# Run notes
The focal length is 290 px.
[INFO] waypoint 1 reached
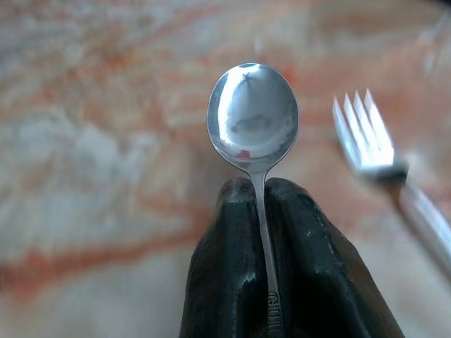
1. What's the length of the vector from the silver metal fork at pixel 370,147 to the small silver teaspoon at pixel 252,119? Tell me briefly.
Somewhere around 2.6 in.
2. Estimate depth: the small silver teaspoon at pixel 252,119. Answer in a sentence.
Its depth is about 4.9 in.
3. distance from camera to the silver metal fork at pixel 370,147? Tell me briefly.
5.7 in, roughly.
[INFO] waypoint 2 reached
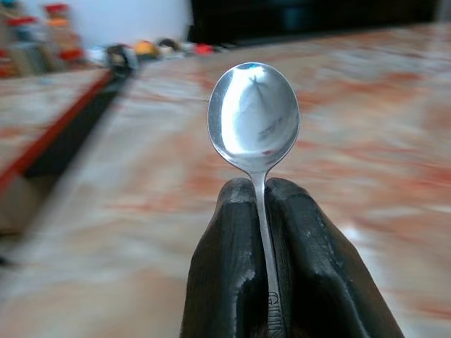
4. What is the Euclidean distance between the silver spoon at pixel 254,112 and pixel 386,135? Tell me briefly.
About 10.0 in apart.
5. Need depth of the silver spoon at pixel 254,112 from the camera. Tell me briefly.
Somewhere near 4.8 in.
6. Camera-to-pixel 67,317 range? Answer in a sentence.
It's about 7.2 in away.
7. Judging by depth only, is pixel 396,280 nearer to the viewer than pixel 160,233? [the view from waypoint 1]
yes
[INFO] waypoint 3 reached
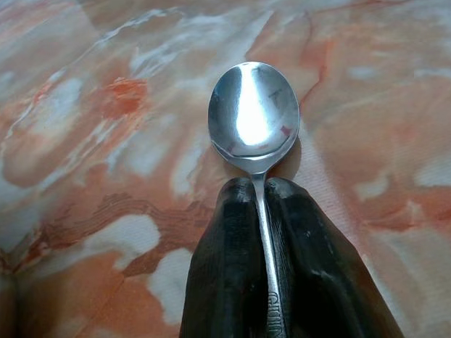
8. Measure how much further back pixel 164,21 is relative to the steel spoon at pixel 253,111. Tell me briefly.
About 4.7 in.
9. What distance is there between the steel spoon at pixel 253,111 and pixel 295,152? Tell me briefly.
~1.1 in
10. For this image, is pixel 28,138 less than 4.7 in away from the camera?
no
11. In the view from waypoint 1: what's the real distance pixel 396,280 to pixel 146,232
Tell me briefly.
~4.3 in
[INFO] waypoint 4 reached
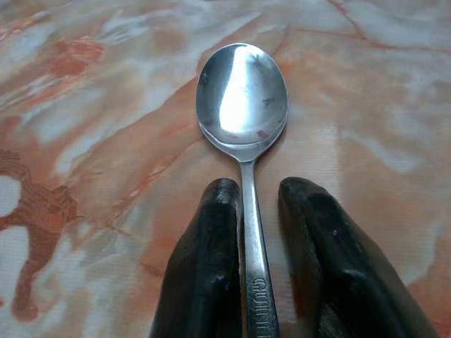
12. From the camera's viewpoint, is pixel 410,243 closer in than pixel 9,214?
yes
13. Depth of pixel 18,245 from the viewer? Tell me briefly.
About 4.5 in.
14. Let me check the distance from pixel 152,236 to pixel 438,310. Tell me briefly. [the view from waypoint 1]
Around 4.6 in.
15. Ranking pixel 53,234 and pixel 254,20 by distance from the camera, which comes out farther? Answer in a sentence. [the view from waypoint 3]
It's pixel 254,20.
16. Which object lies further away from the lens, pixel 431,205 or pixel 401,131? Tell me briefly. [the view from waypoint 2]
Pixel 401,131, by depth.
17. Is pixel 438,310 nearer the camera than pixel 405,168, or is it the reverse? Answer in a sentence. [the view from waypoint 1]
Pretty sure it's pixel 438,310.
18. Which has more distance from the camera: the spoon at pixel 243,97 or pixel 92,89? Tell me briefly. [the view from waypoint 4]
pixel 92,89
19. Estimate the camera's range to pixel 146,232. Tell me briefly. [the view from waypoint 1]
Approximately 5.5 in.
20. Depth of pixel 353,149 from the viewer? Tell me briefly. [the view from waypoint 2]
Estimated at 11.8 in.
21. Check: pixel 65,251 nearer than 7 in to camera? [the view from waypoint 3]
yes
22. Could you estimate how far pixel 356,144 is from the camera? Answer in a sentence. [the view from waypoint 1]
I'd estimate 5.9 in.
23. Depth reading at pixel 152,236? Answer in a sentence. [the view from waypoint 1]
I'd estimate 5.4 in.
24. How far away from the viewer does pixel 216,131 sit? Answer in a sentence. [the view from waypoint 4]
The camera is 5.3 in from pixel 216,131.
